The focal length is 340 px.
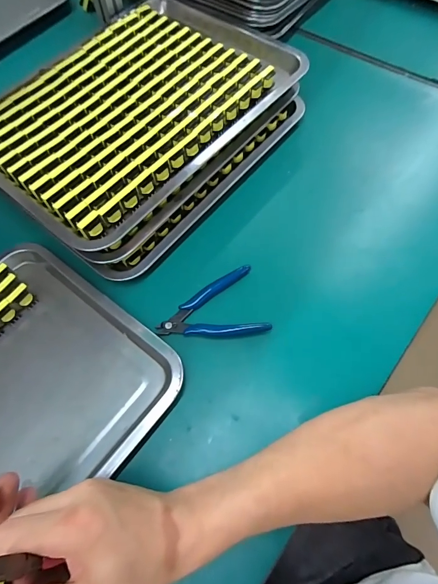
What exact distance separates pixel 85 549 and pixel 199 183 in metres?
0.37

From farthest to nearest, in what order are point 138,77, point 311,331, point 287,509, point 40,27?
1. point 40,27
2. point 138,77
3. point 311,331
4. point 287,509

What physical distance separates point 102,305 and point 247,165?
261 mm

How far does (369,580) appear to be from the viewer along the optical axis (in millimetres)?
378

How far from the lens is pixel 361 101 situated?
1.738 ft

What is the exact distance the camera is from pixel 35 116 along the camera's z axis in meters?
0.43

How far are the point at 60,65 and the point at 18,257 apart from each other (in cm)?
26.5

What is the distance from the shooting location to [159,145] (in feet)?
1.32

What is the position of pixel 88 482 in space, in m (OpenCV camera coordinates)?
(-0.087, 0.128, 0.217)

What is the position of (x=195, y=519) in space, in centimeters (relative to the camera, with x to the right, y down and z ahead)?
(-1.6, 15.7, 22.2)

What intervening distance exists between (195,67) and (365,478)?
50.0cm

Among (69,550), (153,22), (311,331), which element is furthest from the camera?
(153,22)

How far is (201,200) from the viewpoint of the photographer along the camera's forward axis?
1.434ft

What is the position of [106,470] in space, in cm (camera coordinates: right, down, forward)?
(-10.0, 16.1, 29.3)

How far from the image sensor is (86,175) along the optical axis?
0.38 m

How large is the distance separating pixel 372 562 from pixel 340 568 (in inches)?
1.61

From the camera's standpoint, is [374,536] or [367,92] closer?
[374,536]

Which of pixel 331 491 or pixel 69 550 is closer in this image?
pixel 69 550

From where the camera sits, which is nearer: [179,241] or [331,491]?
[331,491]

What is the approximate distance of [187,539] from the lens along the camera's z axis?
21.2cm

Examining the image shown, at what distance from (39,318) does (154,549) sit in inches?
11.10

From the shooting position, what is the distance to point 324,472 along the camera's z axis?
0.24 m

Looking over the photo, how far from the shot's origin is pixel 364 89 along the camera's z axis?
21.00 inches
